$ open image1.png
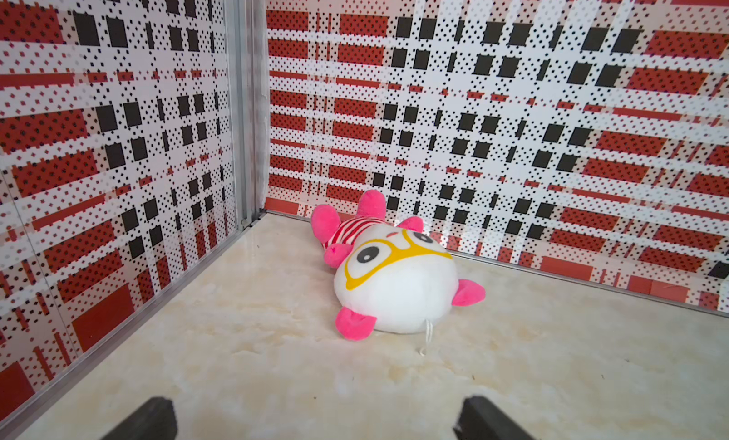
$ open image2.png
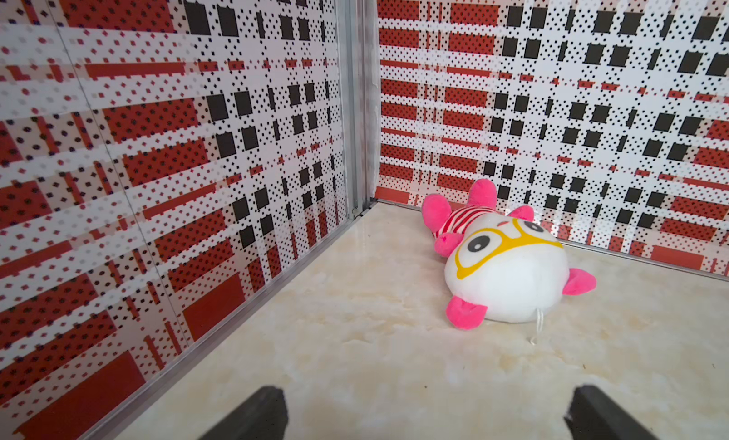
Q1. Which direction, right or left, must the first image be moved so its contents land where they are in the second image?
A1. right

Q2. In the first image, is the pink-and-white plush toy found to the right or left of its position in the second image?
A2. left

